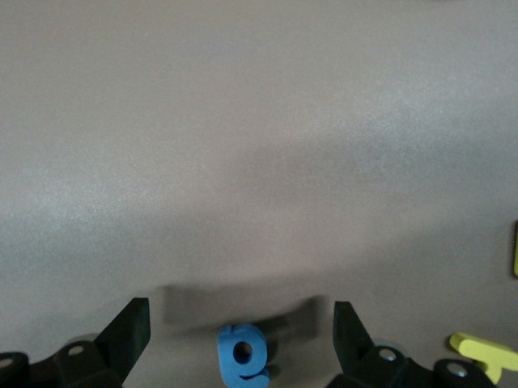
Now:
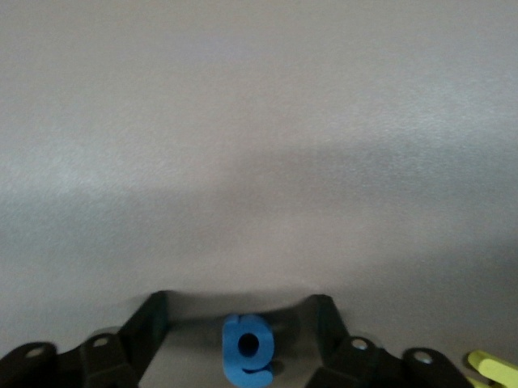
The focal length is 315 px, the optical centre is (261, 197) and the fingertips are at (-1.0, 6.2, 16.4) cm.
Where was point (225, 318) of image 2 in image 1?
[219, 329]
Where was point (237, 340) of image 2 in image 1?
[231, 348]
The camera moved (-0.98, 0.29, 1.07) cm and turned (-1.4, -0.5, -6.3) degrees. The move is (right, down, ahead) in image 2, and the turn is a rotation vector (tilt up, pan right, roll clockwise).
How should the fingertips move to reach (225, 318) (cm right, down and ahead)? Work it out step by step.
Same point in image 1: (219, 329)
Lens distortion: small
With the camera's turn undone = (219, 329) rotated by (1.4, 0.5, 6.3) degrees = (209, 315)
Parallax in x = 209 - 225 = -16 px
Pixels from centre = 209 - 261 = -52 px
Depth = (focal length * move right - pixels from centre * move ahead) / parallax = (315 * (-0.98) - (-52) * 1.07) / (-16) = (-308.7 - (-55.64)) / (-16) = -253.06 / (-16) = 15.8 cm
Right of the camera = (x - centre x) * depth / focal length = (225 - 261) * 15.8 / 315 = -1.8 cm
Down from the camera = (y - centre y) * depth / focal length = (318 - 197) * 15.8 / 315 = 6.1 cm
From the fingertips = (right, down, depth) - fingertips = (-1.8, 6.1, 15.8) - (-1.0, 6.2, 16.4) = (-0.8, -0.1, -0.6) cm
Between the fingers? yes
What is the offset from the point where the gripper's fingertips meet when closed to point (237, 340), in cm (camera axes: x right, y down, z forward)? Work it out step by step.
Same point in image 1: (231, 348)
Lens distortion: small
With the camera's turn undone = (231, 348) rotated by (1.4, 0.5, 6.3) degrees = (218, 335)
Parallax in x = 218 - 237 = -19 px
Pixels from centre = 218 - 261 = -43 px
Depth = (focal length * move right - pixels from centre * move ahead) / parallax = (315 * (-0.98) - (-43) * 1.07) / (-19) = (-308.7 - (-46.01)) / (-19) = -262.69 / (-19) = 13.8 cm
Right of the camera = (x - centre x) * depth / focal length = (237 - 261) * 13.8 / 315 = -1.1 cm
Down from the camera = (y - centre y) * depth / focal length = (340 - 197) * 13.8 / 315 = 6.3 cm
From the fingertips = (right, down, depth) - fingertips = (-1.1, 6.3, 13.8) - (-1.0, 6.2, 16.4) = (-0.1, 0.1, -2.6) cm
Between the fingers? maybe
